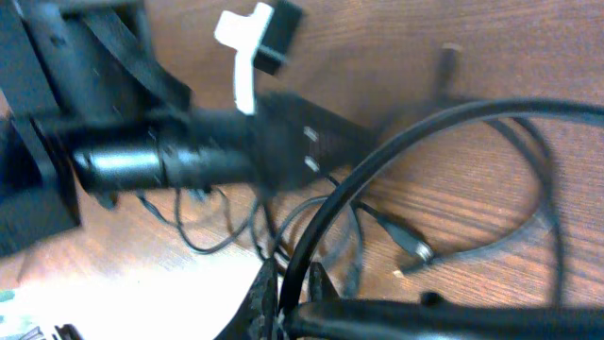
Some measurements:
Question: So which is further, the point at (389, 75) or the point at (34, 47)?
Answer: the point at (389, 75)

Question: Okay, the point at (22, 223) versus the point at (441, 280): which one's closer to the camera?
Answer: the point at (22, 223)

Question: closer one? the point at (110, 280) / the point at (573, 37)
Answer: the point at (573, 37)

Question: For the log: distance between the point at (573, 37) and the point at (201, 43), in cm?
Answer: 46.4 cm

